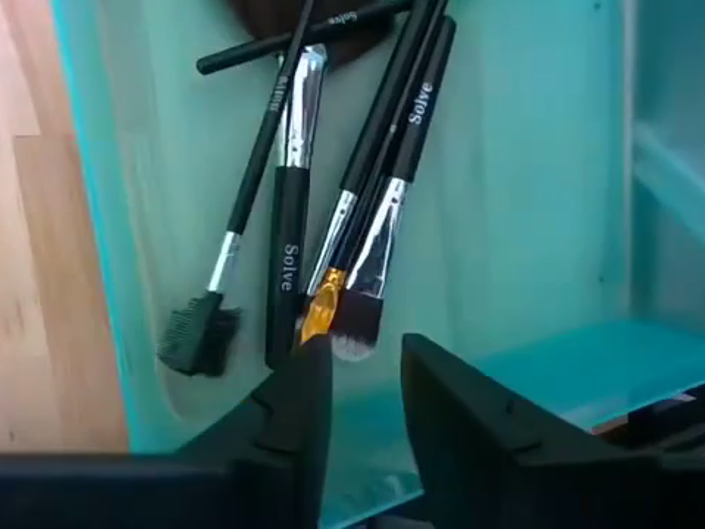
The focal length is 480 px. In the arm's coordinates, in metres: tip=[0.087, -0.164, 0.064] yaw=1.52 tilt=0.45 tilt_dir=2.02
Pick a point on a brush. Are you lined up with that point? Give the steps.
Brush: at (201, 324)
Spot straight below the gripper: (283, 300)
Offset right in the picture ≈ -0.028 m
Offset up in the picture ≈ -0.006 m
Picture right, in the arm's axes = (cos(yaw), sin(yaw)) = (cos(1.52), sin(1.52)) = (0.051, 0.999)
Picture up, in the arm's axes = (-sin(yaw), cos(yaw)) = (-0.999, 0.051)
Move = offset right * picture right + offset up * picture up = -0.028 * (0.051, 0.999) + (-0.006) * (-0.999, 0.051) = (0.005, -0.028) m
Goal = tip + move = (0.087, -0.164) + (0.005, -0.028) = (0.092, -0.192) m
Length of the move = sqrt(0.005^2 + (-0.028)^2) = 0.028 m
Lined up (within 0.02 m)? 0.028 >= 0.02, so no
